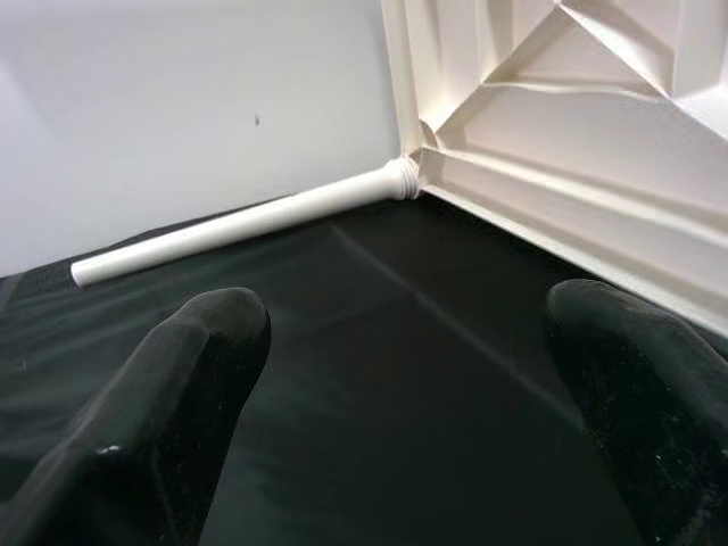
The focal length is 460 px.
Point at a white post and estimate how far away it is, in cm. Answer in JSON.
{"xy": [393, 181], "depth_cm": 53.4}
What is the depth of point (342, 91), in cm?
58.2
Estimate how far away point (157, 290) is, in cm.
45.0
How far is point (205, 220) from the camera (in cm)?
55.9
